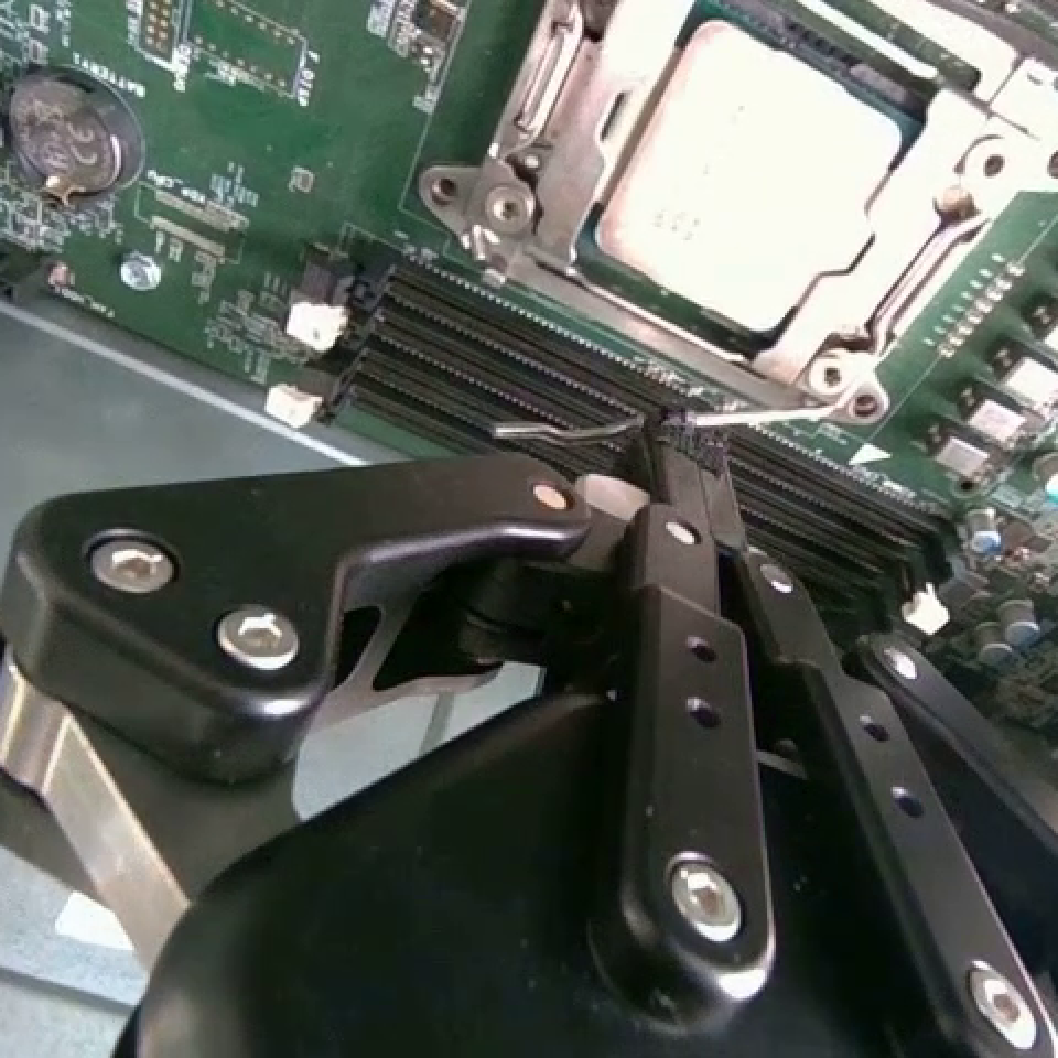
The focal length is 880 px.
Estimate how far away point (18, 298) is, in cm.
18.1
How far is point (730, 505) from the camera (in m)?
0.141
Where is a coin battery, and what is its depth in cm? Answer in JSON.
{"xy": [67, 135], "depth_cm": 15.8}
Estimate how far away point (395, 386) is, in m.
0.189
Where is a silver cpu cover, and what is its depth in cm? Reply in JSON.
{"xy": [545, 102], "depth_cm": 14.5}
